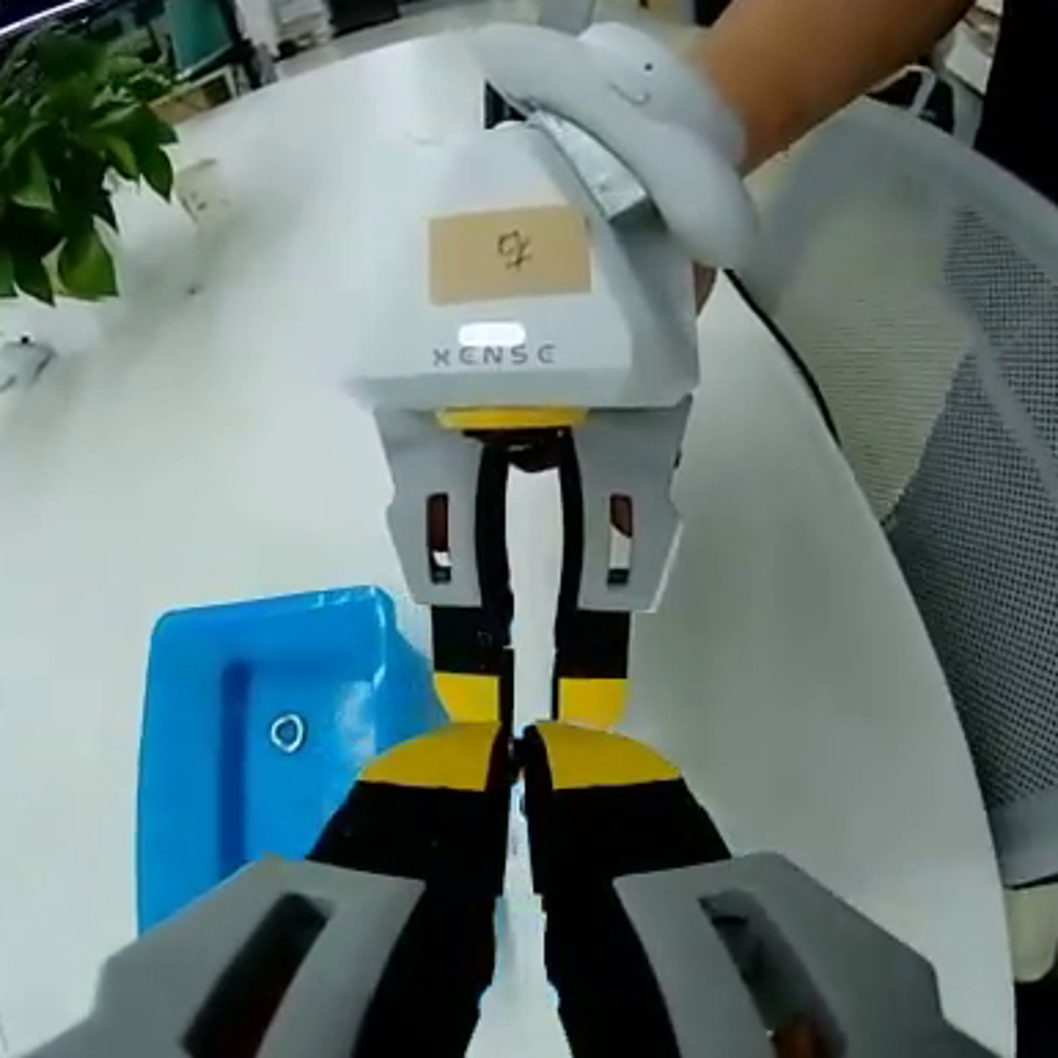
Q1. To reach where the blue container @ (278, 693) sits, must the tan sticker move closer to the camera or farther from the camera?
A1. Farther

Q2. If the robot picked up the tan sticker, which horizontal direction would it need to carry it to reach the blue container @ (278, 693)?
A2. Left

Q3. Does the blue container @ (278, 693) need to move down or up in the image so that it reaches the tan sticker?
A3. Up

